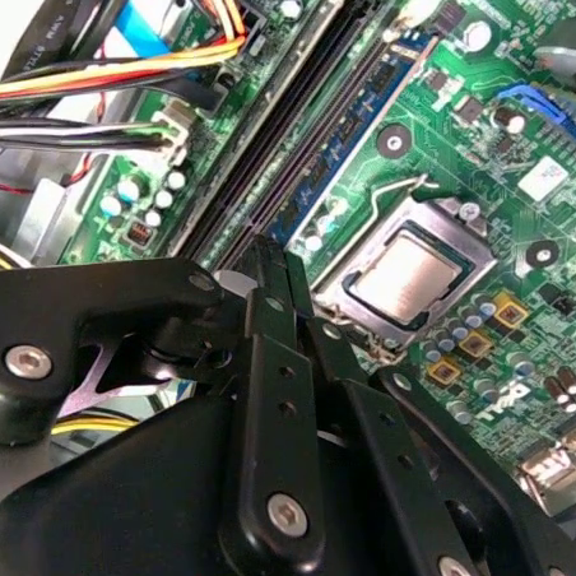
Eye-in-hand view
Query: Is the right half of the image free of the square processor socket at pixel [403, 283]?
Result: no
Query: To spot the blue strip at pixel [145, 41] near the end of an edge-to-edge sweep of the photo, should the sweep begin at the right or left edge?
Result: right
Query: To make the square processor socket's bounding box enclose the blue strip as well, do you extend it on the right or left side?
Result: left
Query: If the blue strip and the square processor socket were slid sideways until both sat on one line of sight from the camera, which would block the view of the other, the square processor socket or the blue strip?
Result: the blue strip
